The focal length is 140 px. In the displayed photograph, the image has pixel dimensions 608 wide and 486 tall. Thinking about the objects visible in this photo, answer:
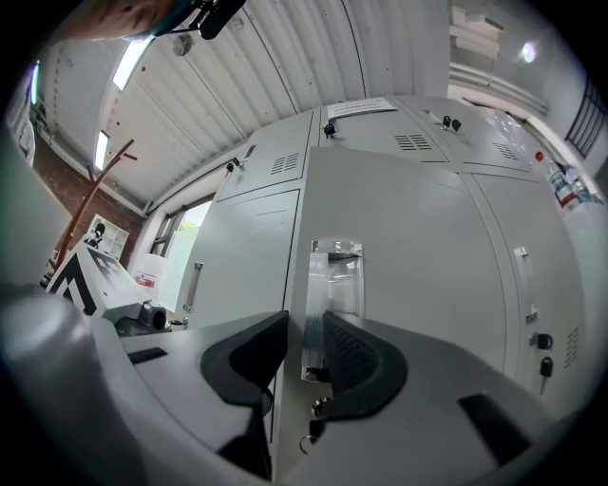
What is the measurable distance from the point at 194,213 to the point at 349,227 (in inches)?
117.11

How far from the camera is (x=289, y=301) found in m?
0.176

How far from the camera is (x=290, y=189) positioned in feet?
0.879

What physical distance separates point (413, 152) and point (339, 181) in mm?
211

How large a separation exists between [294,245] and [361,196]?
11.4 centimetres

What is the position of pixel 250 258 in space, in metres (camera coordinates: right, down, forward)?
(-0.090, 0.028, 0.227)

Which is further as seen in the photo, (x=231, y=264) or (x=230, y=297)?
(x=231, y=264)

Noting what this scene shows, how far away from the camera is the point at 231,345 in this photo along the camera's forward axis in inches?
2.11

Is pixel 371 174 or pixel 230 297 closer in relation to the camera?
pixel 371 174

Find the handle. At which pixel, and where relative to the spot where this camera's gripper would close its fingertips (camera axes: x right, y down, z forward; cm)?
(332, 285), offset (3.0, -1.7, 0.7)

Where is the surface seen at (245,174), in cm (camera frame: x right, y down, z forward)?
(-16.8, -19.1, 36.7)

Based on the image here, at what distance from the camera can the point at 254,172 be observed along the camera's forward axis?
1.158 feet

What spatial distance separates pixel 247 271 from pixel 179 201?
3.219 m

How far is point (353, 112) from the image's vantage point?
1.088ft

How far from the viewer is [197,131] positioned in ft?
4.287

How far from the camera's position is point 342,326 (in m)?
0.078

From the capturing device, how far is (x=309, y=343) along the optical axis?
0.100 m

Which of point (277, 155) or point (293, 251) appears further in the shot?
point (277, 155)
